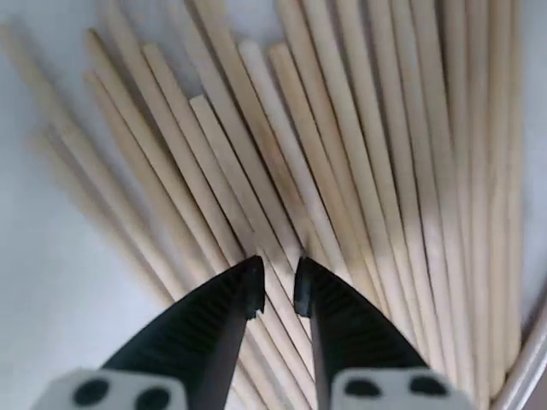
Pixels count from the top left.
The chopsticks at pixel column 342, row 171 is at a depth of 13.0 cm.
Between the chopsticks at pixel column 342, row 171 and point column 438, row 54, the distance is 4.6 cm.
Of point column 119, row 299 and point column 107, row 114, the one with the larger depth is point column 119, row 299.
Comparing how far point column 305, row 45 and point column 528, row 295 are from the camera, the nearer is point column 305, row 45.
